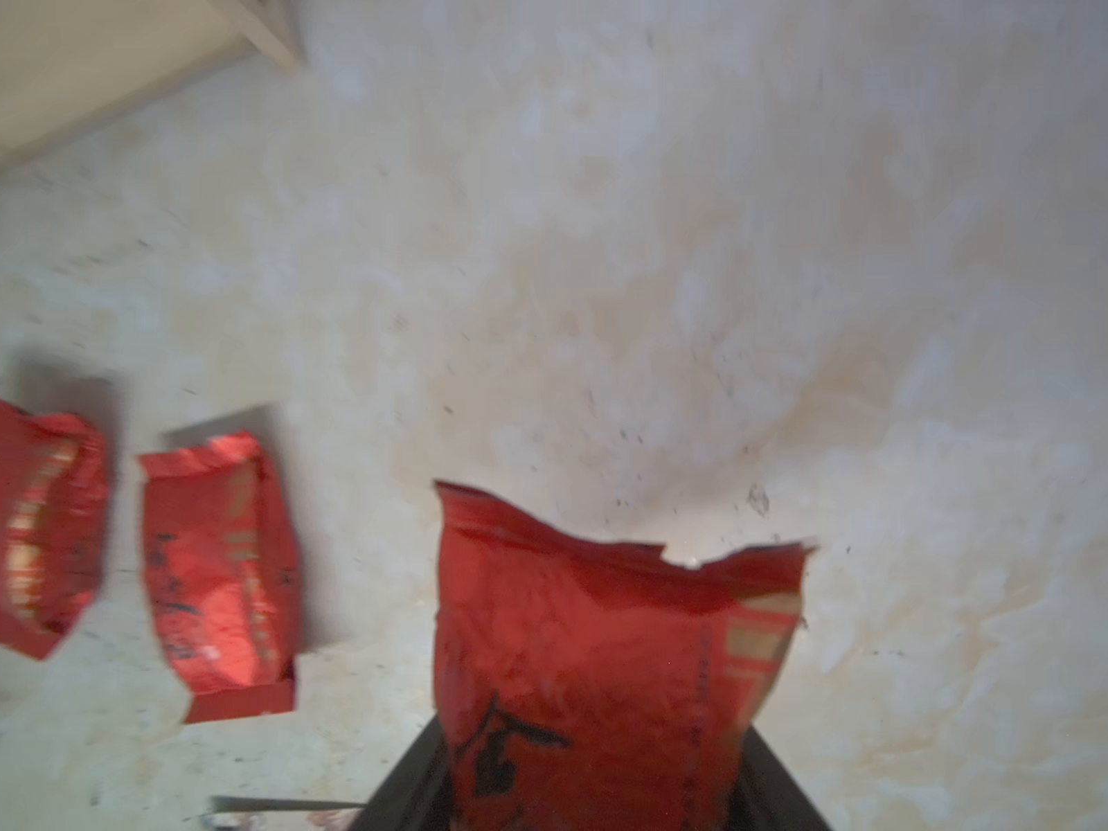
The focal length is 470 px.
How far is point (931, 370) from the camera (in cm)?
15.7
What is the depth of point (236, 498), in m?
0.167
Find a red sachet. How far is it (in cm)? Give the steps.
Position in the image: (219, 541)
Edges: (206, 443), (240, 717)
Size in the image = sqrt((240 - 206)^2 + (717 - 443)^2) = 276 px
True size ≈ 9.9 cm
Depth = focal length * true size / size in the image = 470 * 9.9 / 276 = 16.9 cm
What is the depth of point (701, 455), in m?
0.168
